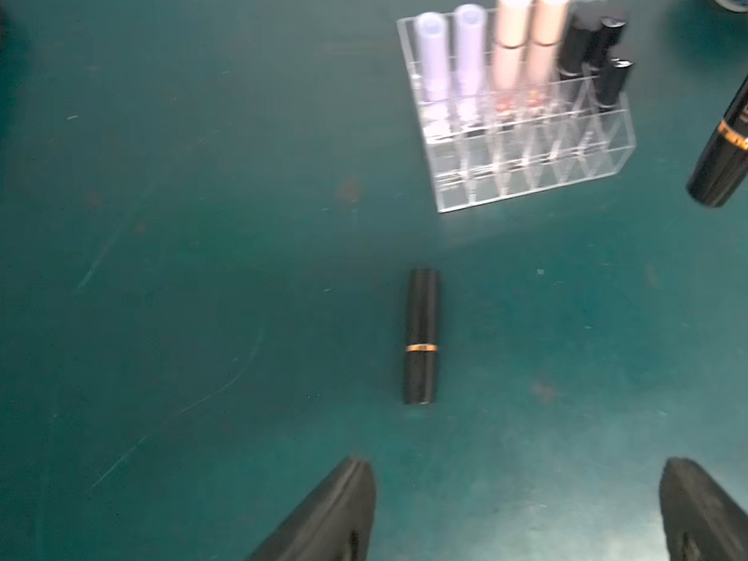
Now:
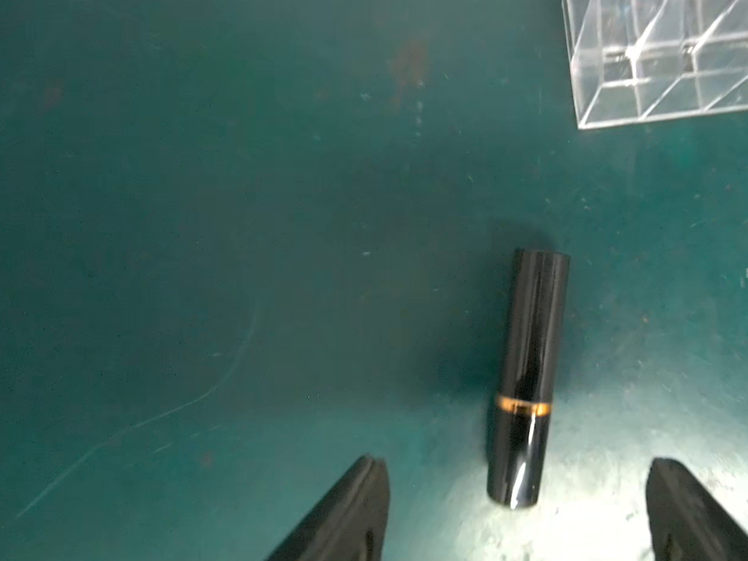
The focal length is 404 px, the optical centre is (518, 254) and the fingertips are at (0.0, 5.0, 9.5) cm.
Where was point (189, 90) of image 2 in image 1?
[223, 217]
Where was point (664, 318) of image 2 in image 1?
[499, 301]
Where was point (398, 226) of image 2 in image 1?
[346, 273]
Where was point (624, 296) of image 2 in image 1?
[476, 293]
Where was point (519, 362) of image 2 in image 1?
[418, 325]
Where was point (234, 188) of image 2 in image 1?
[248, 264]
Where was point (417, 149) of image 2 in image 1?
[355, 232]
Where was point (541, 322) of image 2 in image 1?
[427, 303]
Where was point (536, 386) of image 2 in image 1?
[428, 335]
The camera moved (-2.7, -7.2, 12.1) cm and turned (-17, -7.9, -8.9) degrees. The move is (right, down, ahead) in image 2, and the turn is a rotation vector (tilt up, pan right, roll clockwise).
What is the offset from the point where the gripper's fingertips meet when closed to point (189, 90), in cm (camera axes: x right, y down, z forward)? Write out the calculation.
In image 1: (223, 217)
Lens distortion: small
Without the rotation = (223, 217) rotated by (17, 7.9, 8.9) degrees = (298, 56)
Shift in x = 298 - 189 = 109 px
Pixels from centre = 298 - 518 = -220 px
Depth = (focal length · move right - pixels from centre · move ahead) / shift = (404 · (-2.7) - (-220) · 12.1) / 109 = (-1090.8 - (-2662)) / 109 = 1571.2 / 109 = 14.4 cm
Right of the camera ≈ -11.7 cm
Down from the camera ≈ -5.5 cm
From the fingertips = (right, down, depth) - fingertips = (-11.7, -5.5, 14.4) - (0.0, 5.0, 9.5) = (-11.7, -10.5, 4.9) cm
Is that point where the fingertips would close? no
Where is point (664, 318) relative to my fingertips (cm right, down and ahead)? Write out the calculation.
In image 1: (499, 301)
Lens distortion: small
Without the rotation = (499, 301) rotated by (17, 7.9, 8.9) degrees = (557, 181)
Shift in y = 181 - 318 = -137 px
Pixels from centre = 181 - 254 = -73 px
Depth = (focal length · move down - pixels from centre · move ahead) / shift = (404 · (-7.2) - (-73) · 12.1) / (-137) = (-2908.8 - (-883.3)) / (-137) = -2025.5 / (-137) = 14.8 cm
Right of the camera ≈ 5.4 cm
Down from the camera ≈ 2.2 cm
From the fingertips = (right, down, depth) - fingertips = (5.4, 2.2, 14.8) - (0.0, 5.0, 9.5) = (5.4, -2.8, 5.3) cm
Is that point where the fingertips would close? no
